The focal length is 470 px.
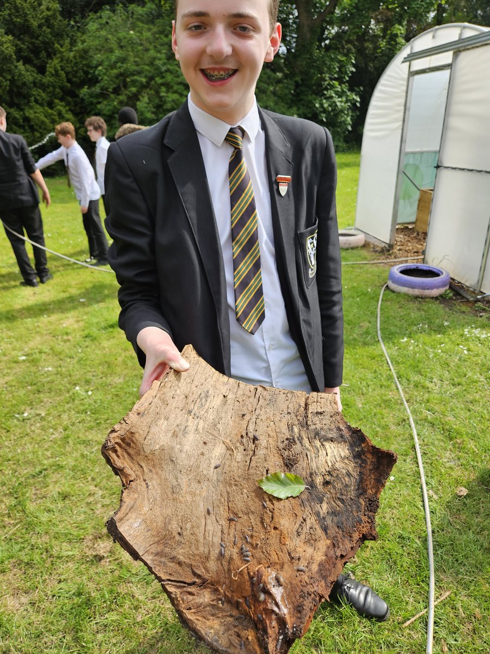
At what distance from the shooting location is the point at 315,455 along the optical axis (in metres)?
1.30

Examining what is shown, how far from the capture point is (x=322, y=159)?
179 cm

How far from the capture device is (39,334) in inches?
244

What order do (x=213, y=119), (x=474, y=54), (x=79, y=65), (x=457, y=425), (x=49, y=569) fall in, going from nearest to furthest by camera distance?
(x=213, y=119) → (x=49, y=569) → (x=457, y=425) → (x=474, y=54) → (x=79, y=65)

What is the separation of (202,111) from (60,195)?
15639 millimetres

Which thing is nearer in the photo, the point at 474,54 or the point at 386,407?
the point at 386,407

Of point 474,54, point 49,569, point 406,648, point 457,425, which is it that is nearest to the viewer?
point 406,648

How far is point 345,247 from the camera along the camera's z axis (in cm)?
907

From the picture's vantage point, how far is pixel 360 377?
481 centimetres

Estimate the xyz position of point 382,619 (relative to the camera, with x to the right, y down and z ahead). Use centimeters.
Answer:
(75, 160, 260)

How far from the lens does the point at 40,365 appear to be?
5.43 m

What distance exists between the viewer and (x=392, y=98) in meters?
8.47

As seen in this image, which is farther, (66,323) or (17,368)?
(66,323)

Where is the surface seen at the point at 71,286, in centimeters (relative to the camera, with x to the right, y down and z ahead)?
(-285, -67, 779)

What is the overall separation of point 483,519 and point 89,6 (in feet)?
89.8

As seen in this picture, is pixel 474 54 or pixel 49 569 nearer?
pixel 49 569

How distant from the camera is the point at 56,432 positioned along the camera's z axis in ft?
13.9

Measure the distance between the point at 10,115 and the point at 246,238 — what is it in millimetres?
20456

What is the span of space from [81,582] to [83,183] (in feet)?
22.9

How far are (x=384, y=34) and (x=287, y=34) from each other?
6450 millimetres

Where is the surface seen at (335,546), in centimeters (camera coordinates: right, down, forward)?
(21, 51, 111)

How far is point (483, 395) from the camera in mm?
4414

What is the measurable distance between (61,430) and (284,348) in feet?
10.4
